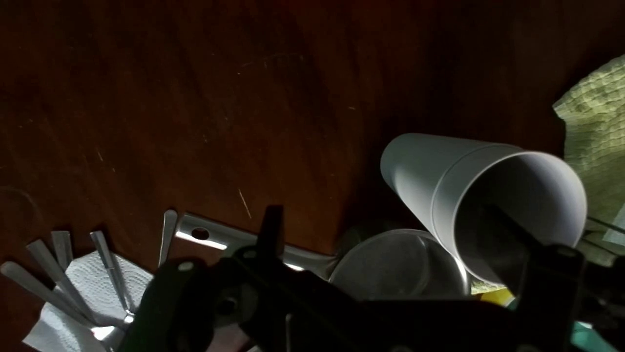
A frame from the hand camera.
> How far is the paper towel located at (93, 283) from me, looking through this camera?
410 mm
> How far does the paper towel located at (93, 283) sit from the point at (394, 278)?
354 mm
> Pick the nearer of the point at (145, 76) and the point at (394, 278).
The point at (145, 76)
